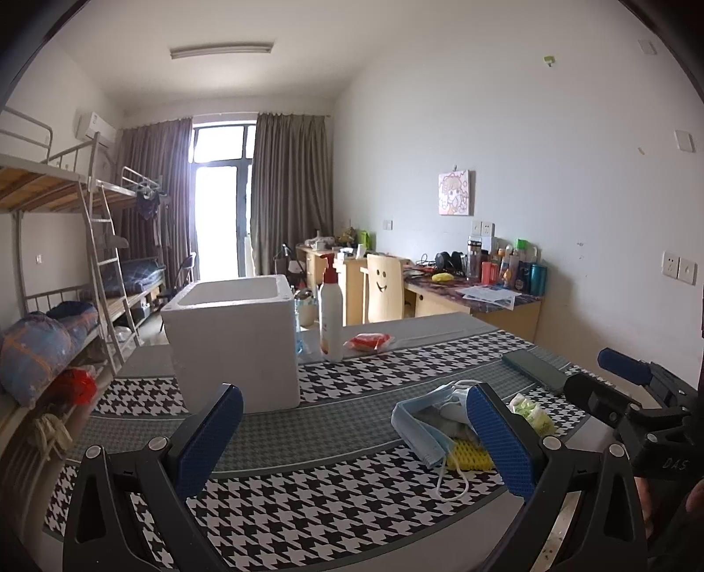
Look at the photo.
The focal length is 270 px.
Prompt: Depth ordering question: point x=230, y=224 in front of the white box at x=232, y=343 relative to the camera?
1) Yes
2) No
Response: 2) No

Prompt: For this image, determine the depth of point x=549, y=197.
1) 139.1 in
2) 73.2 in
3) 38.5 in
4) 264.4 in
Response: 3) 38.5 in

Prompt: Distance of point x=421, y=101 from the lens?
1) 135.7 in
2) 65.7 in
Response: 2) 65.7 in

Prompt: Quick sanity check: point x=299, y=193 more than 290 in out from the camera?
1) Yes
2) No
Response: 2) No

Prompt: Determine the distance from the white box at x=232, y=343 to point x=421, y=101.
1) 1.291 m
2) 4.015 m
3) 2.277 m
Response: 3) 2.277 m

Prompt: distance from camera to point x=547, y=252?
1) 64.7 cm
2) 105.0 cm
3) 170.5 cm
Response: 2) 105.0 cm

